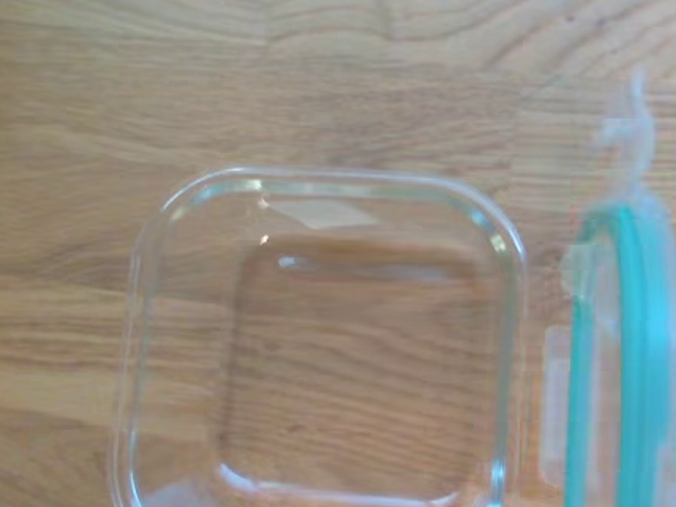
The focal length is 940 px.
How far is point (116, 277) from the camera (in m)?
0.36
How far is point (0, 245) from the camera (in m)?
0.37
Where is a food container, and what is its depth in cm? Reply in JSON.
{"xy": [321, 367], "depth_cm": 34.9}
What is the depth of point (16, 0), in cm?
38.7
